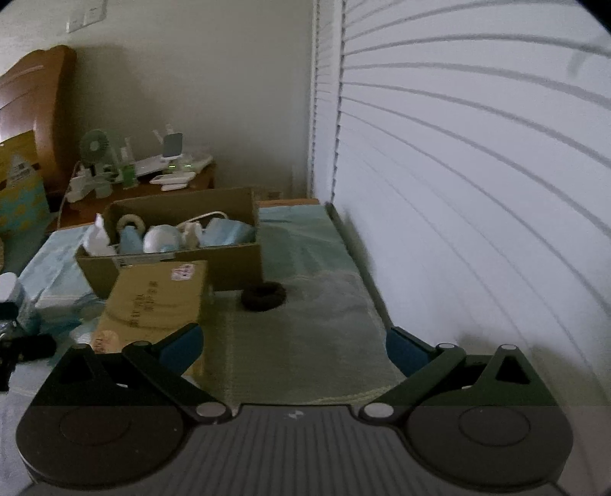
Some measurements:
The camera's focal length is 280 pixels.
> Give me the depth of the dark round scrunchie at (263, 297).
~11.3 inches
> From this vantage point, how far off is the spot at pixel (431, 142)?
~7.5 inches
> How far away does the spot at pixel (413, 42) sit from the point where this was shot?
~7.0 inches
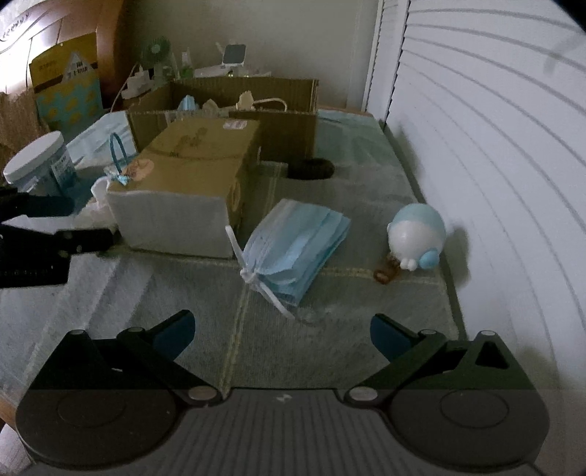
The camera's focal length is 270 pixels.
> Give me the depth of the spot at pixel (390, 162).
~12.1 inches
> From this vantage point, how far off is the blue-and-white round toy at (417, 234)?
~6.9 inches
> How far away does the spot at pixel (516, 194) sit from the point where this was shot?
~5.0 inches
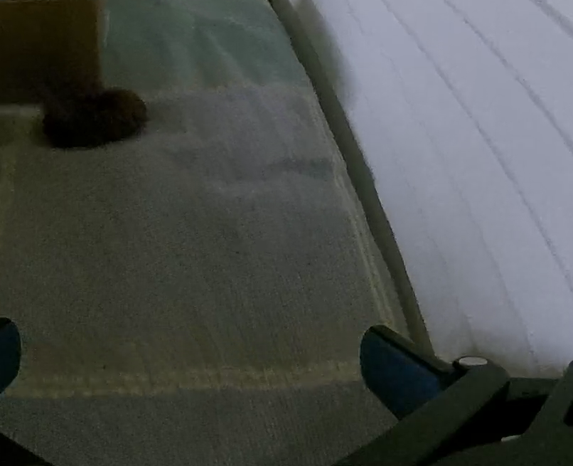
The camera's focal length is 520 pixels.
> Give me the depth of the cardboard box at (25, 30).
~7.9 inches
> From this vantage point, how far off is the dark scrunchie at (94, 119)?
~8.4 inches
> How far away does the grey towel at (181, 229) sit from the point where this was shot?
~7.7 inches
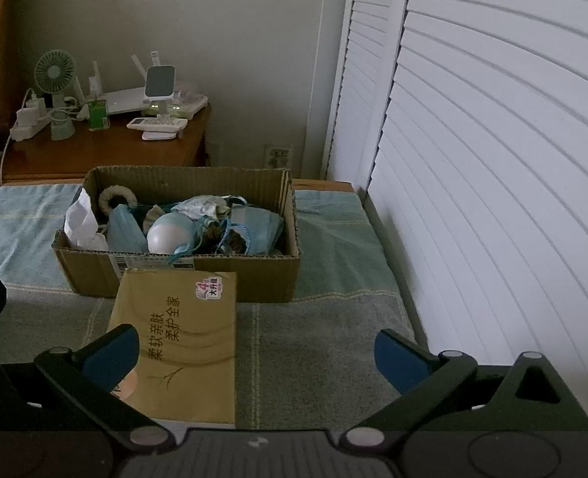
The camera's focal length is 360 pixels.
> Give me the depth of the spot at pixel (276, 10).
~31.6 inches
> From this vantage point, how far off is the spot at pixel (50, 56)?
~23.8 inches
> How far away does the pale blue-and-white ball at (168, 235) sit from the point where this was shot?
~12.0 inches
